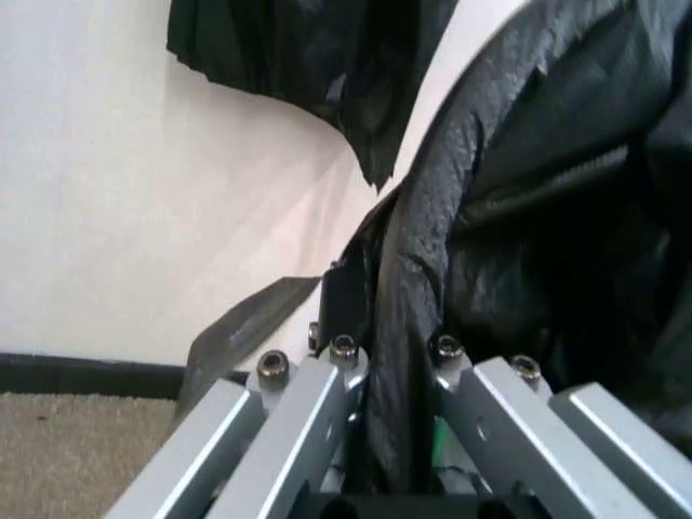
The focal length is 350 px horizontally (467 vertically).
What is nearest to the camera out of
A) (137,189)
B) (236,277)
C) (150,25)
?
(150,25)

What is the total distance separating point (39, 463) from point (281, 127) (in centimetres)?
43.2

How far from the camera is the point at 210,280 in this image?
482mm

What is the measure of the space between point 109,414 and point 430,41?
55.3 centimetres

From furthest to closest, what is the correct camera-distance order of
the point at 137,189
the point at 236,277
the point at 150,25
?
the point at 236,277 → the point at 137,189 → the point at 150,25

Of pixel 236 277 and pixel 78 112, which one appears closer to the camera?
pixel 78 112

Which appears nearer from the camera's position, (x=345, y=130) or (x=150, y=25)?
(x=150, y=25)

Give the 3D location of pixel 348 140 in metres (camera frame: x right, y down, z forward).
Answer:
(0.006, -0.110, 0.412)

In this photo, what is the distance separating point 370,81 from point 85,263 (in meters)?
0.368

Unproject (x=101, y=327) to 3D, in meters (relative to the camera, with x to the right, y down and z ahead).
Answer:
(-0.321, 0.062, 0.458)

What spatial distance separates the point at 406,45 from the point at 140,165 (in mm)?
301

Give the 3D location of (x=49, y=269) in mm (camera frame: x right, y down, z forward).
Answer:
(-344, 4, 403)

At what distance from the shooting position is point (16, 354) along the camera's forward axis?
17.16 inches

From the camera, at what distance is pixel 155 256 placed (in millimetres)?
441

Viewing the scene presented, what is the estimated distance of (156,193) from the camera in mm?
406

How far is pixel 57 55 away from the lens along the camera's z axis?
0.322 metres

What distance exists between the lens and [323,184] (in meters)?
0.474

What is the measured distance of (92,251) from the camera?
41.0cm

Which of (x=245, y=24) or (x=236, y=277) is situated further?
(x=236, y=277)

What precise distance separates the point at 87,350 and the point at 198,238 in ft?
0.641

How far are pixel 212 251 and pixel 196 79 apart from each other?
0.542 feet

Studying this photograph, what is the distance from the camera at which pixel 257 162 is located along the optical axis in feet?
1.413

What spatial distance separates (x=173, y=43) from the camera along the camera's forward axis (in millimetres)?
324
